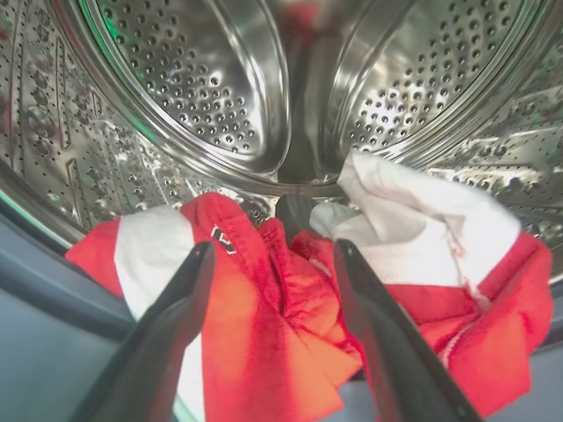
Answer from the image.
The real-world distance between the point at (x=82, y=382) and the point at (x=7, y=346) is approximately 3cm.
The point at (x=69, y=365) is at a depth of 12cm.
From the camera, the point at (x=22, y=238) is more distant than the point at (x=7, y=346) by 3cm.
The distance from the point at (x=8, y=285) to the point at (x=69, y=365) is 4cm.
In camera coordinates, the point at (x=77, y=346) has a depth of 13cm.
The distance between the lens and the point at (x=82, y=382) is 12cm.
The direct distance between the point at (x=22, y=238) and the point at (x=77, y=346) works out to 6cm.
